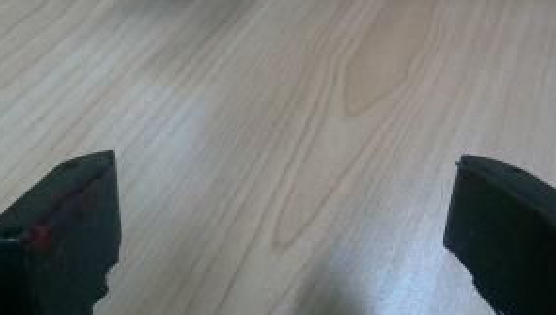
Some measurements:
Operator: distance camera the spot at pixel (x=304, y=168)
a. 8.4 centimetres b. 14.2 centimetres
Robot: b.
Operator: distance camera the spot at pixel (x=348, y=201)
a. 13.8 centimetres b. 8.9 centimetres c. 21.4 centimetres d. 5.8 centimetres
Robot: a.
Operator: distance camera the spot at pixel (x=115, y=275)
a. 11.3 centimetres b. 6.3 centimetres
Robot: a.
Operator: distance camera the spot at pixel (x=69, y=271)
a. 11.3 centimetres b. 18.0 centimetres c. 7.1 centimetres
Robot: c.
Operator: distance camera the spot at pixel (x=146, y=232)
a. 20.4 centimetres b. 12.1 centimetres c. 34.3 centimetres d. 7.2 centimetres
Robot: b.
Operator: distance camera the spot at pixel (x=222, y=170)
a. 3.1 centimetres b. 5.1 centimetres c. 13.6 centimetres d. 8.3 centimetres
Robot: c.
